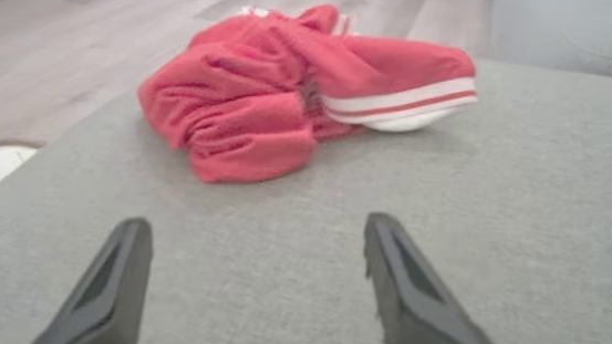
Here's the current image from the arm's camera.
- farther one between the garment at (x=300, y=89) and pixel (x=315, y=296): The garment at (x=300, y=89).
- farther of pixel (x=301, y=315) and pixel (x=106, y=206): Pixel (x=106, y=206).
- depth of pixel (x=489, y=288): 25.3 cm.
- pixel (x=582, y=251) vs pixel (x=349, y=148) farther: Pixel (x=349, y=148).
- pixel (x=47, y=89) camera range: 130.2 cm.
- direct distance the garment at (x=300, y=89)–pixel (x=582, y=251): 17.7 cm.
